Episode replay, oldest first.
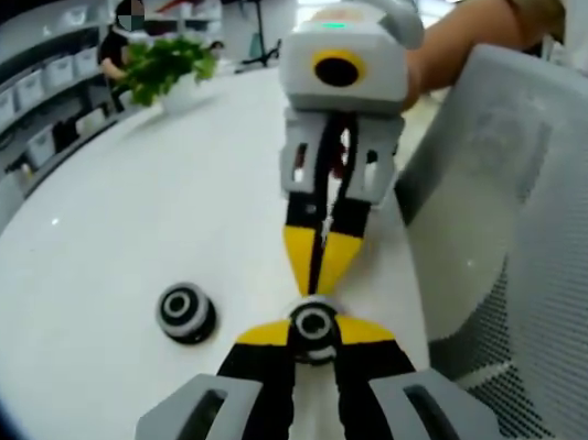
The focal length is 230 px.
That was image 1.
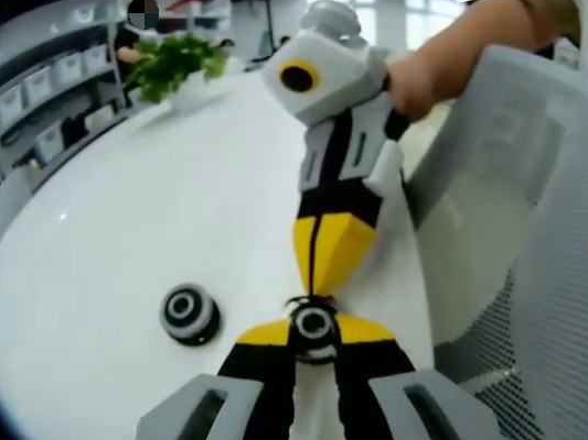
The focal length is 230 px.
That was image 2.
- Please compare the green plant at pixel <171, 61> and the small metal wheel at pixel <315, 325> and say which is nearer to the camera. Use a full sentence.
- In the comparison between the green plant at pixel <171, 61> and the small metal wheel at pixel <315, 325>, the closer to the camera is the small metal wheel.
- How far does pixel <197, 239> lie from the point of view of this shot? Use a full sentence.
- The depth of pixel <197, 239> is 21.1 cm.
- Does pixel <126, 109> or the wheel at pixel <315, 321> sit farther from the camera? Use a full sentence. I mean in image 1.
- Out of pixel <126, 109> and the wheel at pixel <315, 321>, the one further from the camera is pixel <126, 109>.
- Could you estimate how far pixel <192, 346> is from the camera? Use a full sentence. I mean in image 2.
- Pixel <192, 346> has a depth from the camera of 13.3 cm.
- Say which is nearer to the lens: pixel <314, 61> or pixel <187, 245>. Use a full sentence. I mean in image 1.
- Of pixel <314, 61> and pixel <187, 245>, nearest the camera position is pixel <314, 61>.
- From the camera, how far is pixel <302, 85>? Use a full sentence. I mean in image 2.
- From the lens, pixel <302, 85> is about 13.6 cm away.
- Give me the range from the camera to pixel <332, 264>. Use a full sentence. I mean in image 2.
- Relative to the camera, pixel <332, 264> sits at a depth of 12.0 cm.
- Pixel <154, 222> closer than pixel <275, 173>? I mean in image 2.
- yes
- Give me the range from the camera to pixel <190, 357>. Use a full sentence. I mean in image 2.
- The camera is separated from pixel <190, 357> by 12.8 cm.
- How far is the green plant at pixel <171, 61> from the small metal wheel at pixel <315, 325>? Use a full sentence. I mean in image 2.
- In the real scene, the green plant at pixel <171, 61> and the small metal wheel at pixel <315, 325> are separated by 76.9 cm, point to point.
